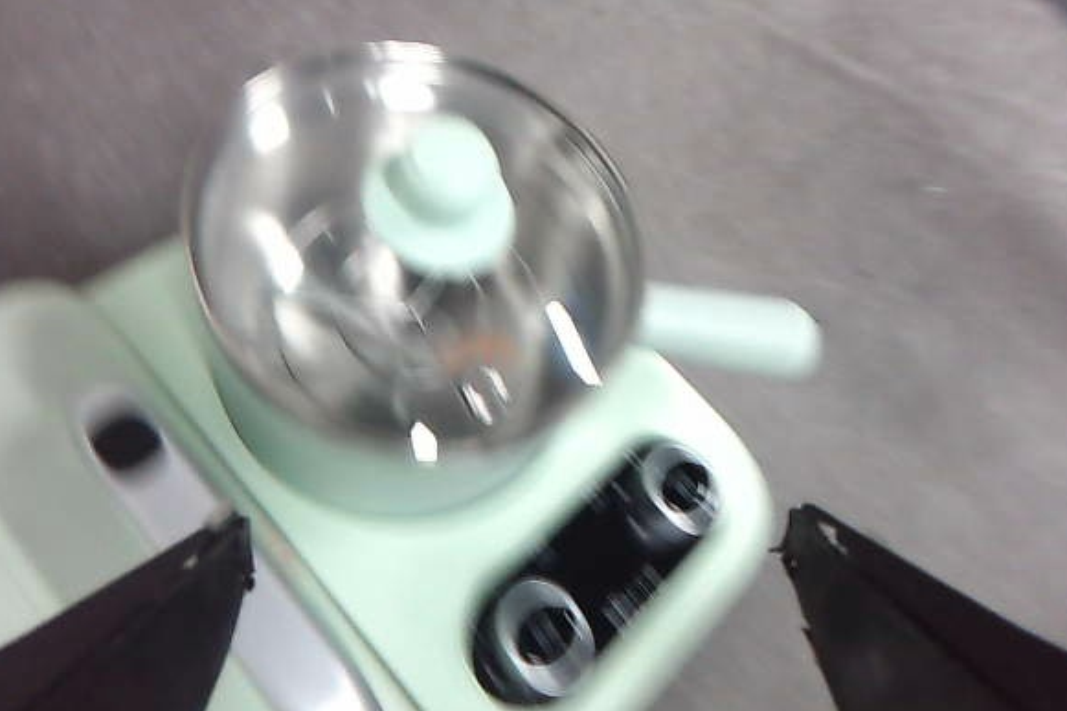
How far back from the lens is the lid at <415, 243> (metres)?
0.262 metres
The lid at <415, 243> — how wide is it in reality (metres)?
0.150 metres
